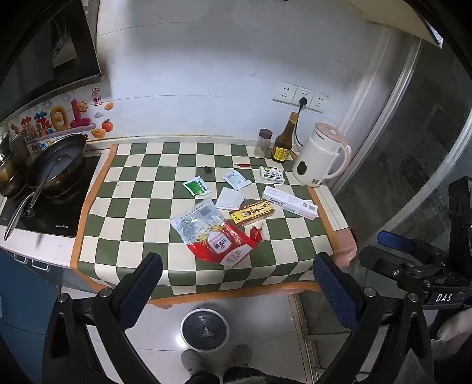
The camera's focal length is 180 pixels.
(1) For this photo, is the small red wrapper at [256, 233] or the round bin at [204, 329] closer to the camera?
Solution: the small red wrapper
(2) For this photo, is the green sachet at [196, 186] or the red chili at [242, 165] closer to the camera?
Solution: the green sachet
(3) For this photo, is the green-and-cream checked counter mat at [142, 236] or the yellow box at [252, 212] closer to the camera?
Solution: the green-and-cream checked counter mat
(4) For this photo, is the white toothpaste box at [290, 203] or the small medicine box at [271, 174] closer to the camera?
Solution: the white toothpaste box
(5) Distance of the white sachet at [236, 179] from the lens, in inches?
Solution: 26.1 in
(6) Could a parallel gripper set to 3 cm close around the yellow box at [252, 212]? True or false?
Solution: false
